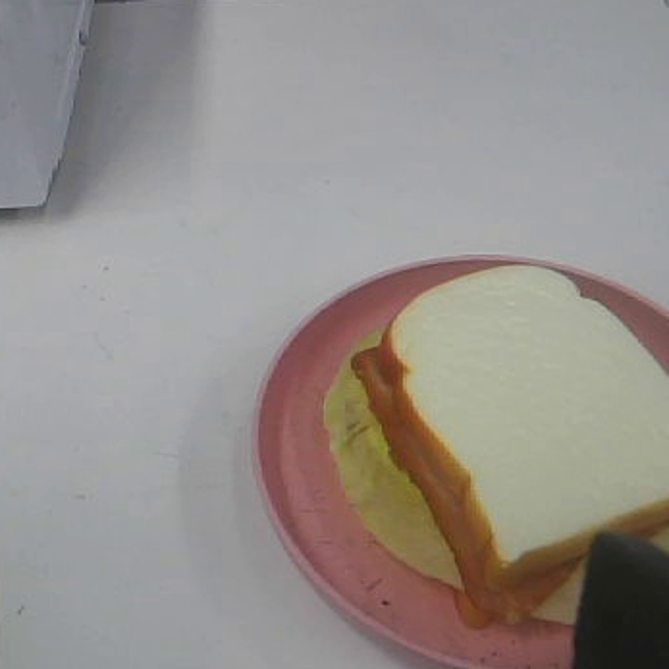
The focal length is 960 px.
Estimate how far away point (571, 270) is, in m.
0.46
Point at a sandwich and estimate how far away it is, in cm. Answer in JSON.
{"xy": [529, 423], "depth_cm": 37.2}
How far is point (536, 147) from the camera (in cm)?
57.0
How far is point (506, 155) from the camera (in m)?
0.56
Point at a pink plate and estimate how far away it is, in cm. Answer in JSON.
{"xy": [405, 606], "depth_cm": 37.0}
